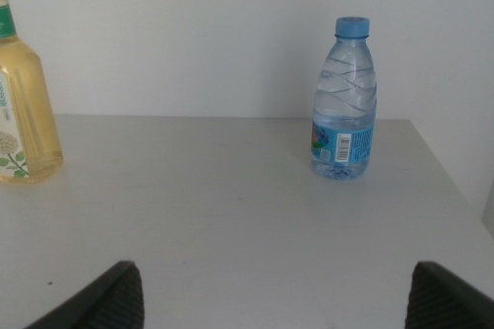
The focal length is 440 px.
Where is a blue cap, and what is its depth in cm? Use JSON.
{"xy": [353, 25], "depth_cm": 41.6}
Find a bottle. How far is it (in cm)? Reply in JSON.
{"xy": [1, 71], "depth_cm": 41.2}
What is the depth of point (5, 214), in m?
0.426
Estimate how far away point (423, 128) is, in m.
0.658
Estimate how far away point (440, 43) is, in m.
0.594
